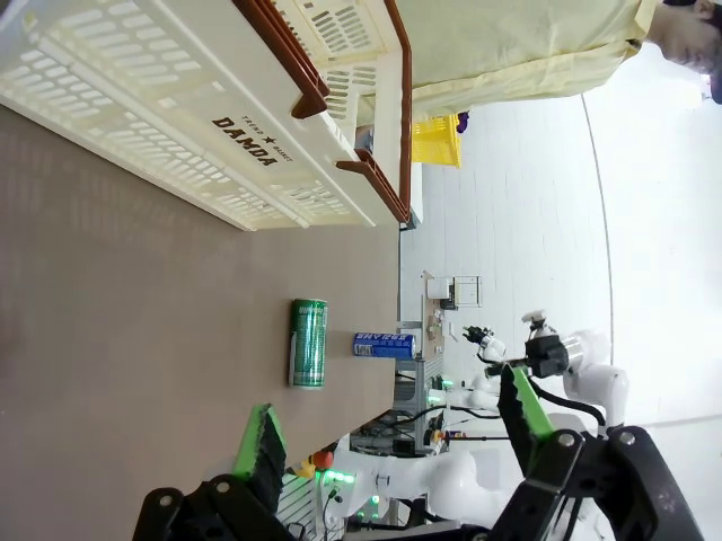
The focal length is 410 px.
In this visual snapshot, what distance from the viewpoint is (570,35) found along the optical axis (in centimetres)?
65.5

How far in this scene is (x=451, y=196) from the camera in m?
4.55

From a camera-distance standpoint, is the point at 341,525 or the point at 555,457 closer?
the point at 555,457

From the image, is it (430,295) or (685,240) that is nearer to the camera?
(430,295)

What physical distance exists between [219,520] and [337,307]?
695mm

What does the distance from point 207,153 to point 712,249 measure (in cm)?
484.5

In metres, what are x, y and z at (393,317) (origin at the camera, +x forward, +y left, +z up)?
(1.189, -0.092, -0.116)

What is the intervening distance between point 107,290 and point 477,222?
4.42 metres

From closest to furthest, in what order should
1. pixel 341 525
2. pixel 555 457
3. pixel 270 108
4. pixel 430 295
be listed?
pixel 555 457, pixel 270 108, pixel 341 525, pixel 430 295

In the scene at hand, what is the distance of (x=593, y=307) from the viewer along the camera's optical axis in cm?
376.5

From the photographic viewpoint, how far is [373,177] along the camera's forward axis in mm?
322

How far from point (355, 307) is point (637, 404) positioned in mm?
4063

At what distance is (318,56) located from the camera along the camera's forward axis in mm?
495

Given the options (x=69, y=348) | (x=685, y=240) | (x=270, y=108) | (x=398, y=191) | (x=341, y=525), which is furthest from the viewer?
(x=685, y=240)

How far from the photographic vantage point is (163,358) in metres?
0.35

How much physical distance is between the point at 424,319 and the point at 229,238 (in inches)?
91.75

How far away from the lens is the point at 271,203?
0.39m

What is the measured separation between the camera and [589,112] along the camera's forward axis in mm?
3923

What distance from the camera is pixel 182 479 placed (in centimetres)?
36.0

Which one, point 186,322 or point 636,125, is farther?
point 636,125

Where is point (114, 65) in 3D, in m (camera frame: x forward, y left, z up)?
(0.172, 0.135, 0.115)

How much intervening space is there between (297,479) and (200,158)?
80.1cm

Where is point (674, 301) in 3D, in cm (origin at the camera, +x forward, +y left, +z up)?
(337.0, -324.9, -24.7)
